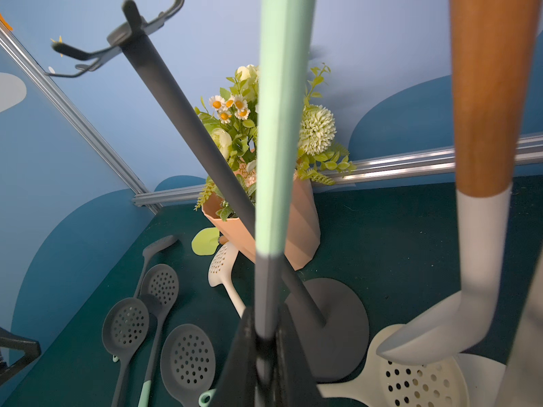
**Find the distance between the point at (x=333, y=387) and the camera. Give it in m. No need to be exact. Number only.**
0.31

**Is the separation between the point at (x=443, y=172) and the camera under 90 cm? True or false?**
true

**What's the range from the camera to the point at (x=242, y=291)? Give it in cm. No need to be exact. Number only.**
47

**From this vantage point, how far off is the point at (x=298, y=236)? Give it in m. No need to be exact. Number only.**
0.40

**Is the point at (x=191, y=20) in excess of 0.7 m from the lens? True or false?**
false

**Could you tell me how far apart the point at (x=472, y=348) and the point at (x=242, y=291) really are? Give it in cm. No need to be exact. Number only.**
34

